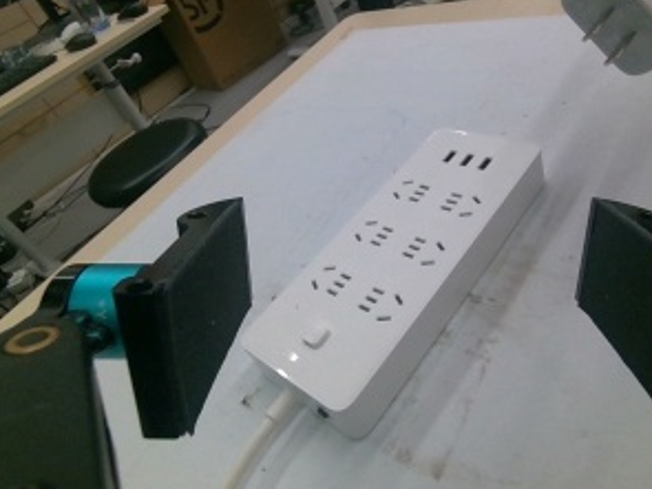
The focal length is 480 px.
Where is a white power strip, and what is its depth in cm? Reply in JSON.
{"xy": [401, 279], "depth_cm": 27.0}
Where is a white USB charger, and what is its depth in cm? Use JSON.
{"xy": [639, 12], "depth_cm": 17.7}
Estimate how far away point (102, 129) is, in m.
1.844
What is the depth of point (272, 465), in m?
0.244
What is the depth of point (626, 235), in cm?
9.2
